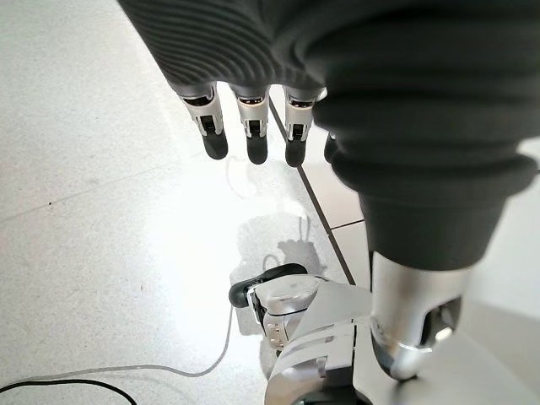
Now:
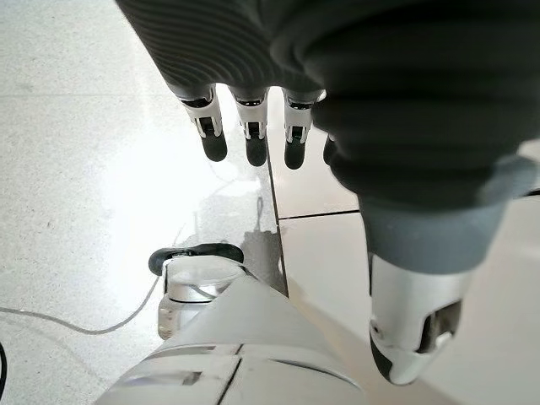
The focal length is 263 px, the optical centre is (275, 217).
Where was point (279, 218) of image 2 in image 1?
[331, 228]
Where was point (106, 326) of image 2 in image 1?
[209, 363]
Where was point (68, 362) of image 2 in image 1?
[187, 403]
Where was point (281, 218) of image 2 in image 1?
[333, 227]
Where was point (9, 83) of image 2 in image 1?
[80, 182]
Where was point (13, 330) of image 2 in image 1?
[135, 386]
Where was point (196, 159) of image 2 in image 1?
[242, 197]
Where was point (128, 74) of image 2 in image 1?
[168, 144]
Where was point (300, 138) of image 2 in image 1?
on the gripper
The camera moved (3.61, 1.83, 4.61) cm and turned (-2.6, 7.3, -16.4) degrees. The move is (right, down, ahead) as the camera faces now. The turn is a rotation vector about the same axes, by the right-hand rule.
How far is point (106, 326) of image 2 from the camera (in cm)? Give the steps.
In image 1: (209, 363)
Lens distortion: small
Corrected for the turn = (209, 363) rotated by (2.6, -7.3, 16.4) degrees = (136, 325)
Parallax in x = 136 − 106 = 30 px
Pixels from centre = 136 − 275 = -139 px
Depth = (focal length × move right − pixels from centre × move ahead) / parallax = (263 × 3.61 − (-139) × 4.61) / 30 = (949.43 − (-640.79)) / 30 = 1590.22 / 30 = 53.0 cm
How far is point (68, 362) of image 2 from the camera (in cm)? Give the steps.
In image 1: (187, 403)
Lens distortion: small
Corrected for the turn = (187, 403) rotated by (2.6, -7.3, 16.4) degrees = (101, 359)
Parallax in x = 101 − 68 = 33 px
Pixels from centre = 101 − 275 = -174 px
Depth = (focal length × move right − pixels from centre × move ahead) / parallax = (263 × 3.61 − (-174) × 4.61) / 33 = (949.43 − (-802.14)) / 33 = 1751.57 / 33 = 53.1 cm
